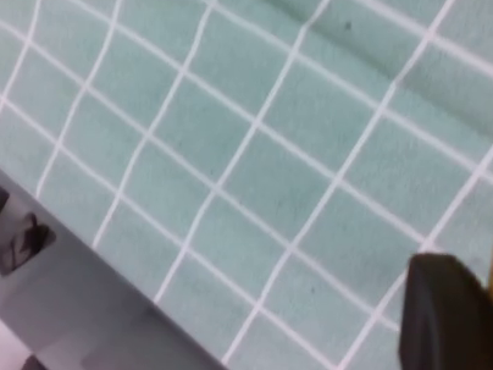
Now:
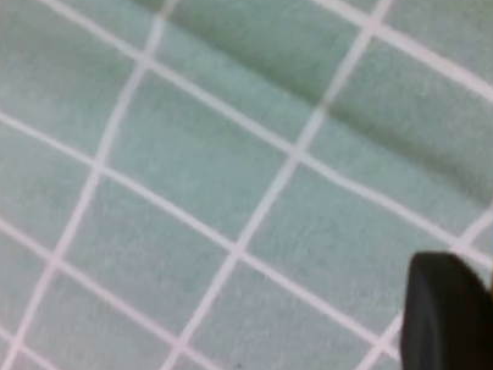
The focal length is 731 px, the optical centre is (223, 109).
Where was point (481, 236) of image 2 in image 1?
[303, 49]
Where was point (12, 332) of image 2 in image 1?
[56, 138]
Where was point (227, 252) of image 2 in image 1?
[177, 73]
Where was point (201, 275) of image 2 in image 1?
[163, 89]
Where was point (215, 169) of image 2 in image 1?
[174, 21]
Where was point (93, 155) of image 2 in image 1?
[112, 18]
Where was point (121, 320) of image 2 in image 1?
[117, 123]
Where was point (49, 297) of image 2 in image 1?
[79, 112]
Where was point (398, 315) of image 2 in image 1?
[263, 104]
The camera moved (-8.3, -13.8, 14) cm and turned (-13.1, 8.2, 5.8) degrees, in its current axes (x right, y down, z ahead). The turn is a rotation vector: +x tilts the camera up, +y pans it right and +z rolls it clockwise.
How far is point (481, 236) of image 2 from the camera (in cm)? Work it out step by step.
Match in image 1: (303, 49)
Lens distortion: small
Corrected for the turn = (303, 49) rotated by (13.1, -8.2, -5.8) degrees = (184, -128)
Disparity in y = -128 - 236 = -364 px
Pixels from centre = -128 - 109 = -237 px
Depth = (focal length * move down - pixels from centre * move ahead) / disparity = (731 * (-13.8) - (-237) * 14) / (-364) = (-10087.8 - (-3318)) / (-364) = -6769.8 / (-364) = 18.6 cm
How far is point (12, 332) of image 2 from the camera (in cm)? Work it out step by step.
Match in image 1: (56, 138)
Lens distortion: small
Corrected for the turn = (56, 138) rotated by (13.1, -8.2, -5.8) degrees = (-67, -10)
Disparity in y = -10 - 332 = -342 px
Pixels from centre = -10 - 109 = -119 px
Depth = (focal length * move down - pixels from centre * move ahead) / disparity = (731 * (-13.8) - (-119) * 14) / (-342) = (-10087.8 - (-1666)) / (-342) = -8421.8 / (-342) = 24.6 cm
